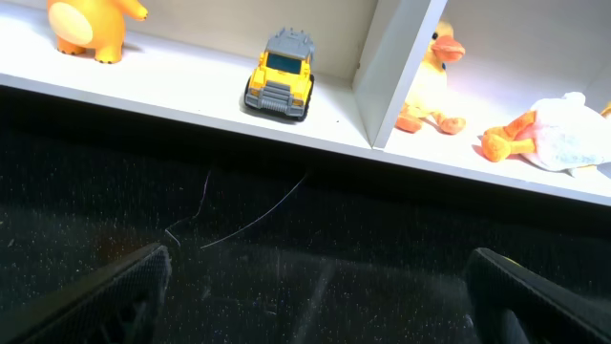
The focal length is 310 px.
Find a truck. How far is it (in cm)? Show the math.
Position in the image: (281, 81)
Edge pixels: (273, 112), (295, 32)
Span in pixels = √((295 - 273)² + (112 - 32)²) = 83 px
Physical span ≈ 7.7 cm
Distance = focal length · physical span / span in pixels = 310 · 7.7 / 83 = 28.8 cm
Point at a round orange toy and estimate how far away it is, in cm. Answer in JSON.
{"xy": [88, 23], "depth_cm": 29.3}
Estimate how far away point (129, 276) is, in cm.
8.5
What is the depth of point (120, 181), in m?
0.320
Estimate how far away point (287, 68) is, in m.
0.286
